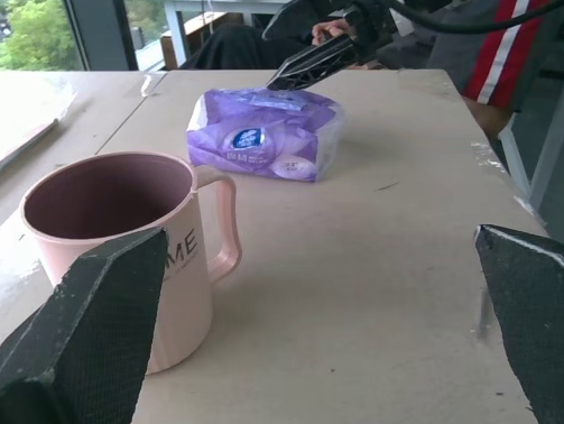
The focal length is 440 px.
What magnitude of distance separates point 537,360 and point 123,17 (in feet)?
3.249

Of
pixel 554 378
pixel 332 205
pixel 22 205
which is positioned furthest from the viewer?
pixel 332 205

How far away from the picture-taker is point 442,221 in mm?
343

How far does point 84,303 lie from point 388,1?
29.6cm

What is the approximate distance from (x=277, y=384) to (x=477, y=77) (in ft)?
2.712

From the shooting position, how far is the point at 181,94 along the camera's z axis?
0.579 metres

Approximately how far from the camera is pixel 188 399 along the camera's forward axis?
22.3cm

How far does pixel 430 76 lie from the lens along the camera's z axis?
0.624 metres

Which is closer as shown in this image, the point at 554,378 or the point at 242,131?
the point at 554,378

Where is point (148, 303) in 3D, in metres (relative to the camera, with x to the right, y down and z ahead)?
(-0.026, 0.018, 0.088)

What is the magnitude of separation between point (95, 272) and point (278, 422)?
0.170 metres

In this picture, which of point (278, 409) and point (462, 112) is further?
point (462, 112)

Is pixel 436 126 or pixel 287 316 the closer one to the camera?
pixel 287 316

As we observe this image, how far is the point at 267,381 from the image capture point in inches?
9.09

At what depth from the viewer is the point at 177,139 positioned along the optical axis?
0.467 meters

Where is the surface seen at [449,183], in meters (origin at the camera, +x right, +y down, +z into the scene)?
(0.146, -0.025, 0.387)

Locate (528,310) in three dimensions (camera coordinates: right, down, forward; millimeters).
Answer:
(46, 18, 82)

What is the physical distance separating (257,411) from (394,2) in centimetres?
26.5

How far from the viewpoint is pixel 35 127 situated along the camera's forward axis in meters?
0.473

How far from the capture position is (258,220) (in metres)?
0.348

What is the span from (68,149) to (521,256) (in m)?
0.464

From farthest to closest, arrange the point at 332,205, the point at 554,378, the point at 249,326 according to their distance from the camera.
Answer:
the point at 332,205 > the point at 249,326 > the point at 554,378

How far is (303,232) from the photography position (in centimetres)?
33.6
